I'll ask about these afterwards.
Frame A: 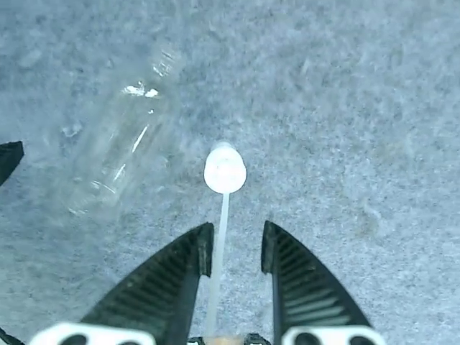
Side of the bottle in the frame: left.
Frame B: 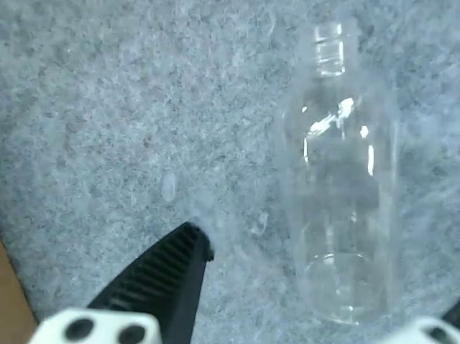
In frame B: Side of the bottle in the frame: right.
